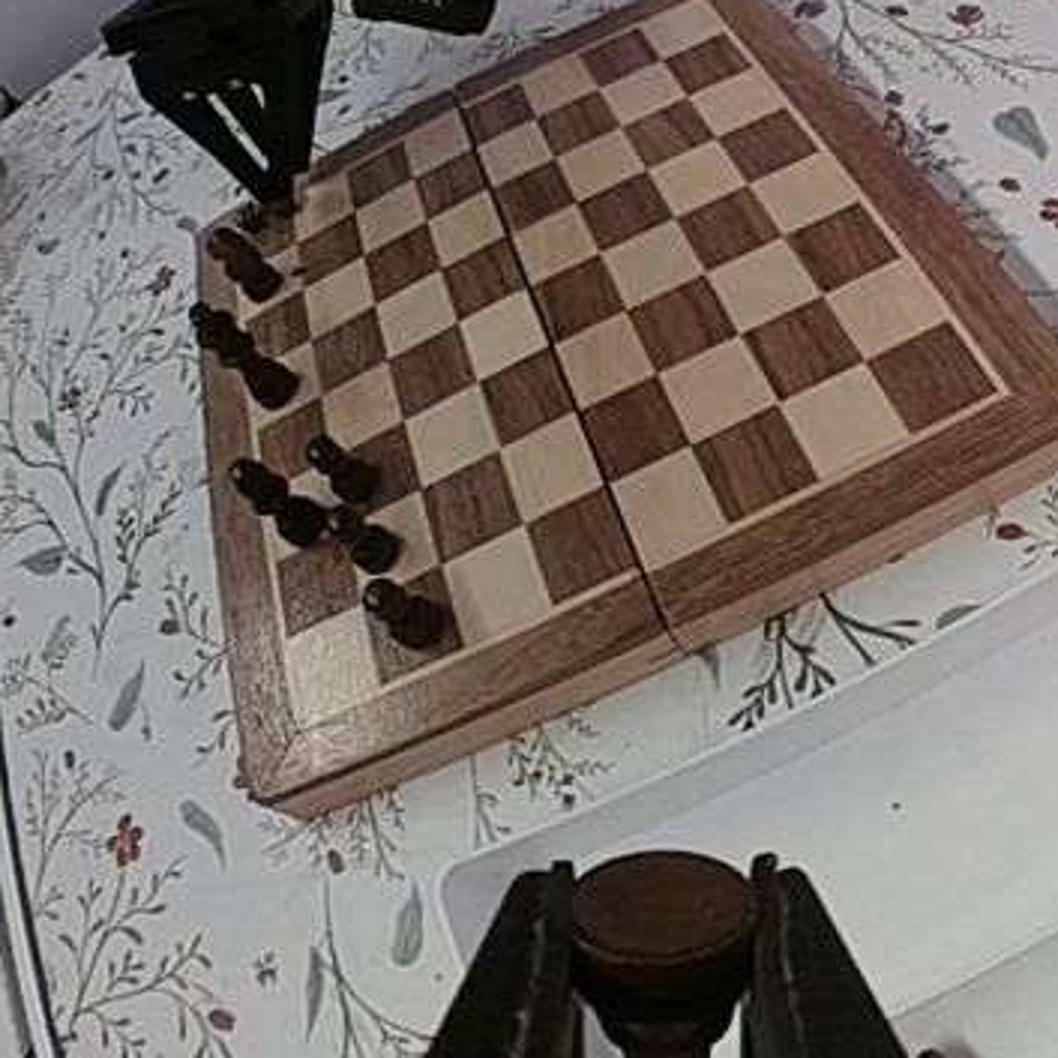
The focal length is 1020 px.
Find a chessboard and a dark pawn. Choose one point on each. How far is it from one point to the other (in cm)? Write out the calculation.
Chessboard: pixel (660, 352), depth ≈ 33.4 cm
Dark pawn: pixel (355, 478), depth ≈ 33.0 cm
Gap in the image plane ≈ 11.0 cm
Depth gap = 33.4 − 33.0 = 0.4 cm
Total distance = √(gap in the image plane² + depth gap²) = √(11.0² + 0.4²) = 11.0 cm
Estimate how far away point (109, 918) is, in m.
0.298
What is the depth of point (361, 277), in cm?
39.9
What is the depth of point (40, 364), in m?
0.483
